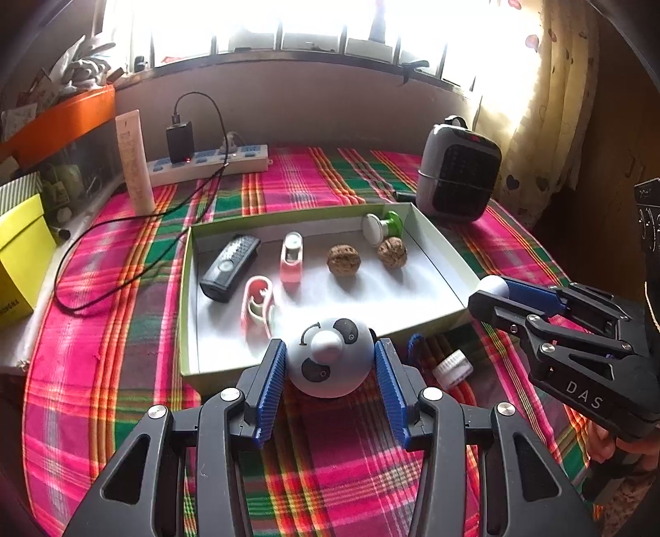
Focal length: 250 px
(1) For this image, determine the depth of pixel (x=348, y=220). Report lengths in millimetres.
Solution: 265
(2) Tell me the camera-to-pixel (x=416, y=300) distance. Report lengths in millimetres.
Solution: 223
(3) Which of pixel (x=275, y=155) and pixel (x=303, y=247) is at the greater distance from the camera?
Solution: pixel (x=275, y=155)
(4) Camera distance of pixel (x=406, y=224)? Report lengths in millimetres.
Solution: 291
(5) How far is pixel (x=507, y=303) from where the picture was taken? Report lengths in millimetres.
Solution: 121
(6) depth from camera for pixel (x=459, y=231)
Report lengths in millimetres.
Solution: 317
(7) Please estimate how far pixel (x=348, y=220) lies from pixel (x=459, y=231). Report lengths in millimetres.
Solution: 169
